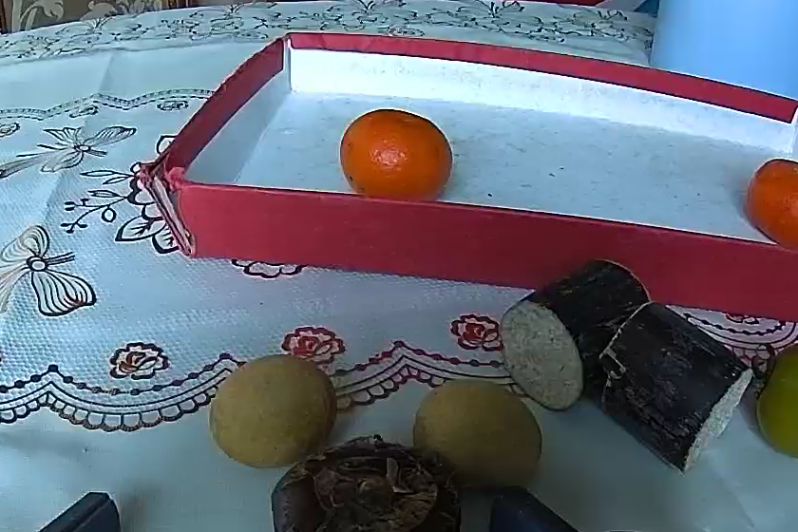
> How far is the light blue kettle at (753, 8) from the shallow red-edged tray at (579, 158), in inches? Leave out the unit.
9.3
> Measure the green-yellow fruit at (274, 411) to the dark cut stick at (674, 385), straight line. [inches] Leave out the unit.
4.0
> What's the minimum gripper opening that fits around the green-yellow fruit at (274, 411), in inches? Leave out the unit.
1.2
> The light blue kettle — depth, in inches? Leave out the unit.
15.2
